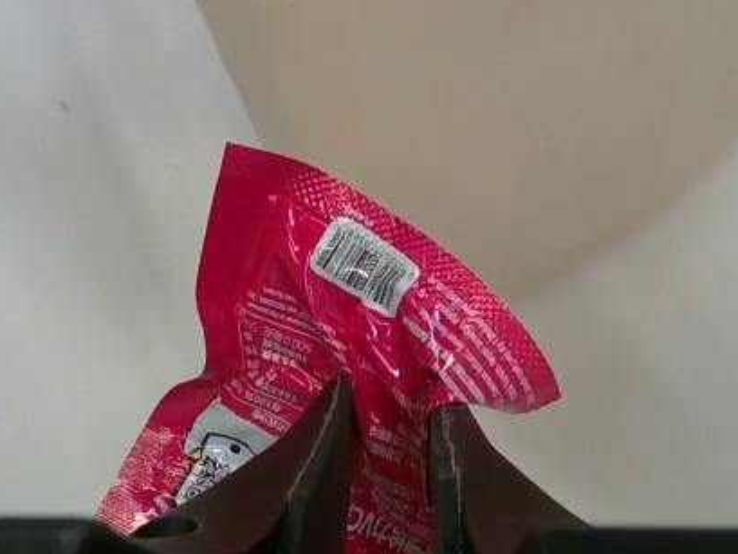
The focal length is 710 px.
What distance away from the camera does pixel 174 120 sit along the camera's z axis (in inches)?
20.18

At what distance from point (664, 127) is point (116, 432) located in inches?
13.78

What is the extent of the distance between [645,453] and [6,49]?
21.01 inches

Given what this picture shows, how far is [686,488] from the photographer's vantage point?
371 mm

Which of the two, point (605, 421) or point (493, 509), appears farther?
point (605, 421)

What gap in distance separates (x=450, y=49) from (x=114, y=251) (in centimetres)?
33.4

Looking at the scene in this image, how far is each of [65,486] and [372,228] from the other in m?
0.367

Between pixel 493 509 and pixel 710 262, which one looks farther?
pixel 710 262

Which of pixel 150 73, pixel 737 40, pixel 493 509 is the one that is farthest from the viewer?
pixel 150 73

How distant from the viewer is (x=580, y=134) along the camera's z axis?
0.293 meters

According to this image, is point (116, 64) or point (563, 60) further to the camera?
point (116, 64)

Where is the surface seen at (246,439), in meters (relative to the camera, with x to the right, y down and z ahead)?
(-0.024, 0.032, 0.137)

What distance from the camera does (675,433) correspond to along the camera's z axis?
38.3cm

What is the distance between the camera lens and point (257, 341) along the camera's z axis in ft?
0.459

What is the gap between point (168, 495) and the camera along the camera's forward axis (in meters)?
0.138

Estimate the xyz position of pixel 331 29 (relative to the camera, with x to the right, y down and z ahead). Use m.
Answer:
(-0.009, -0.062, 0.183)

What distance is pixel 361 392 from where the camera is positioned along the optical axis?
126 millimetres

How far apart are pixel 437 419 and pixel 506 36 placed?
0.467 ft

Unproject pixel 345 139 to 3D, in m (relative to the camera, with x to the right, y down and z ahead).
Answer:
(-0.007, -0.043, 0.225)

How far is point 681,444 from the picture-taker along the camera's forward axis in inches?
14.96

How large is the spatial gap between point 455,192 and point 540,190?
0.057 metres

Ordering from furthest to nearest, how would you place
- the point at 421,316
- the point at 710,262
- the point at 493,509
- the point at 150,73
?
1. the point at 150,73
2. the point at 710,262
3. the point at 421,316
4. the point at 493,509

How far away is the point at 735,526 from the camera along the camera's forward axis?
36.1cm
